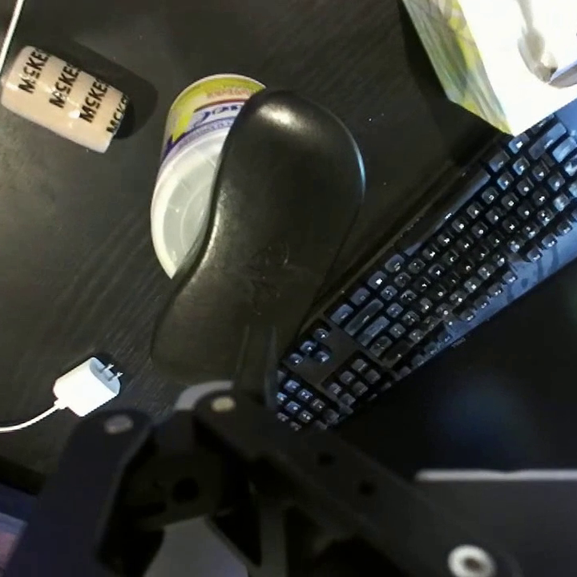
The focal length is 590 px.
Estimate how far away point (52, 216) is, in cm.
51.6
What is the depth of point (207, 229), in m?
0.280
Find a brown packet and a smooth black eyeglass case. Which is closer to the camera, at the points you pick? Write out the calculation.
Brown packet: pixel (66, 99), depth ~ 42.8 cm
Smooth black eyeglass case: pixel (270, 240), depth ~ 28.3 cm
Depths: 28.3 < 42.8
Closer: smooth black eyeglass case
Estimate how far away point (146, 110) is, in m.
0.489
